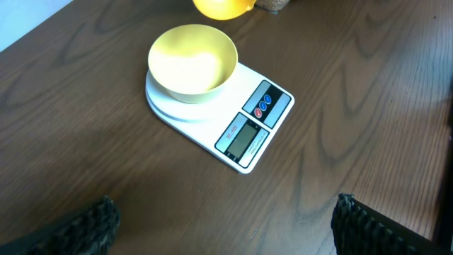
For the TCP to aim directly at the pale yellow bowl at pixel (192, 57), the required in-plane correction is 5.5 centimetres to the left and 1.3 centimetres up.
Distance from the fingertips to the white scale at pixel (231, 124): 24.6 centimetres.
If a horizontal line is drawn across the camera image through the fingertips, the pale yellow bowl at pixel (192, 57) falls above it.
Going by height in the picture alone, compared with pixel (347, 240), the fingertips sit higher.
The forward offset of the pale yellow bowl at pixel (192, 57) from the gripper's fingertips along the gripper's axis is 29.9 centimetres.
